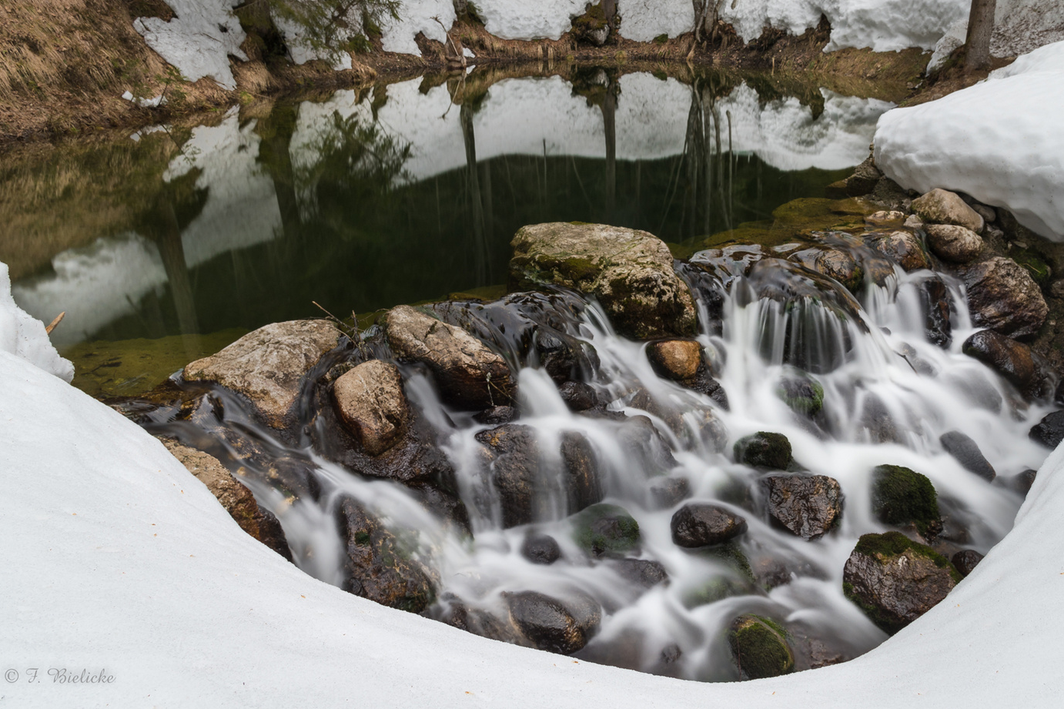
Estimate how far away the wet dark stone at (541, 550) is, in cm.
378.7
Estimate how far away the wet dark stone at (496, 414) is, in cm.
441.4
